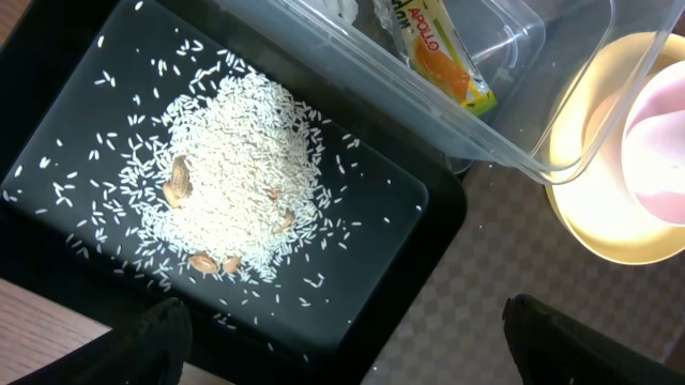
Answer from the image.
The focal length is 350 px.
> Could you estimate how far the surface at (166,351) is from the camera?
8.6 centimetres from the camera.
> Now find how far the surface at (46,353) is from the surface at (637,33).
About 41.0 centimetres apart.
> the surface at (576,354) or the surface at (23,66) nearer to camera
Should be the surface at (576,354).
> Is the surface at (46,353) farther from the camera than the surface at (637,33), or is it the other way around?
The more distant is the surface at (46,353).
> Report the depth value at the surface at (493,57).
Close to 26.1 centimetres.
